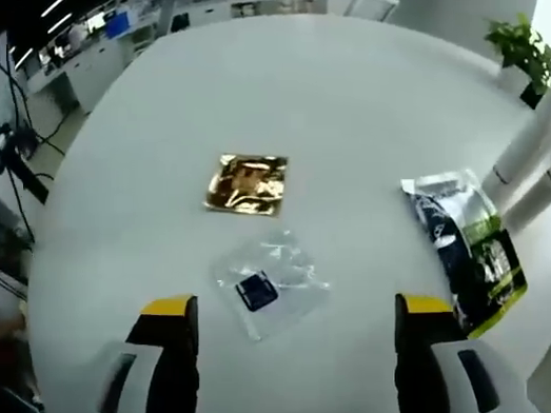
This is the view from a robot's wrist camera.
In reality, the gold foil packet at x=247, y=184 is 2.7 inches wide.
Of the gold foil packet at x=247, y=184 and the large white round table at x=352, y=101, the shallower in depth is the gold foil packet.
